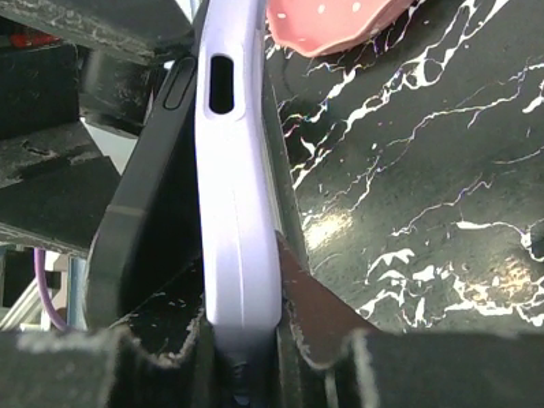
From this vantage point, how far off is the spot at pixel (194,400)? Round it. About 7 cm.
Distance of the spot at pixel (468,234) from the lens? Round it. About 29 cm.
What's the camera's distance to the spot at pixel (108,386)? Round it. About 4 cm.
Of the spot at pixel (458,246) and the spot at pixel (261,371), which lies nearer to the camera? The spot at pixel (261,371).
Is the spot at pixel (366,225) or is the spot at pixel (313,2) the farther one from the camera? The spot at pixel (313,2).
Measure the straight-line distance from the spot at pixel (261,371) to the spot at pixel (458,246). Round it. About 23 cm.
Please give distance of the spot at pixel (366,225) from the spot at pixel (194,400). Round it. About 29 cm.
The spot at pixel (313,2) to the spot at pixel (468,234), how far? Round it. About 23 cm.
